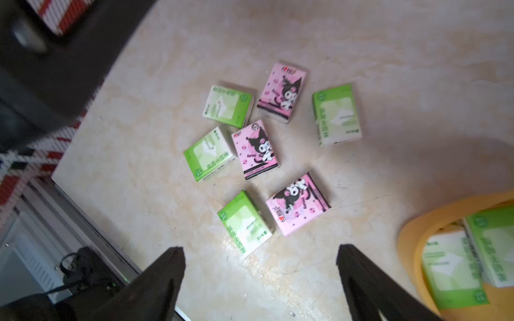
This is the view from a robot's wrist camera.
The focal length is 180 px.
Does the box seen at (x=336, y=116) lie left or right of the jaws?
Right.
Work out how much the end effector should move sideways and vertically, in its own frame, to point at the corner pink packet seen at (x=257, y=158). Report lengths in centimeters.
Left 0.1 cm / down 3.1 cm.
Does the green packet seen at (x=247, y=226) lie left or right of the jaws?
Left.
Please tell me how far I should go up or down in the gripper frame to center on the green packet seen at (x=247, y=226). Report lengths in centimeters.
Down 10.7 cm.
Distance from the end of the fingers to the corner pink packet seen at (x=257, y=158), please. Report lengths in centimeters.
17.9 cm.
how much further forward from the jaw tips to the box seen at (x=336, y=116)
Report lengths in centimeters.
18.5 cm.
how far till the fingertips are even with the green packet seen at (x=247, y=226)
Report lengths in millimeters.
127 mm.
